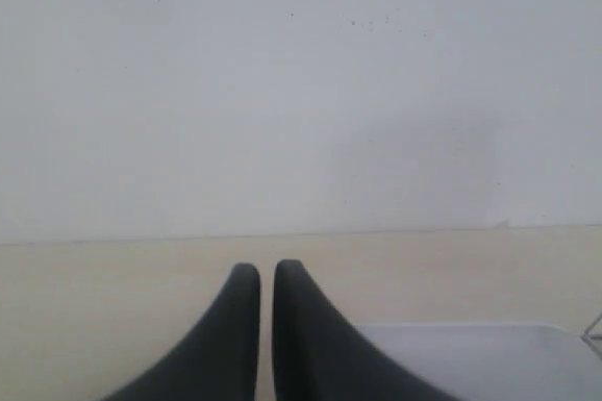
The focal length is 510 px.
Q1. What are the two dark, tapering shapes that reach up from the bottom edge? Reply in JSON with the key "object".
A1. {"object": "gripper fingers"}

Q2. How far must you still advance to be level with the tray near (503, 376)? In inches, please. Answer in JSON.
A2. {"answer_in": 9.9}

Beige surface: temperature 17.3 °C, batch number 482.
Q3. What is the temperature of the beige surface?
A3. The beige surface is at 17.3 °C.

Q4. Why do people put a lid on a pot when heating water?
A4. A lid keeps the heat in, so the water boils sooner.

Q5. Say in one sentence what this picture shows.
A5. The picture shows a dark two-fingered gripper over a beige surface, with a pale flat object to the lower right and a plain pale wall behind.

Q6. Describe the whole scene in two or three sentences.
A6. A pair of dark gripper fingers points over a light beige surface with a plain whitish wall behind it. At the lower right is a pale, flat object with a rounded corner, and part of something grey shows at the right edge. The rest of the surface looks empty.

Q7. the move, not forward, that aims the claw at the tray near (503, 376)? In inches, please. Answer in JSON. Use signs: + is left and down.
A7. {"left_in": -7.8, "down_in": 9.1}

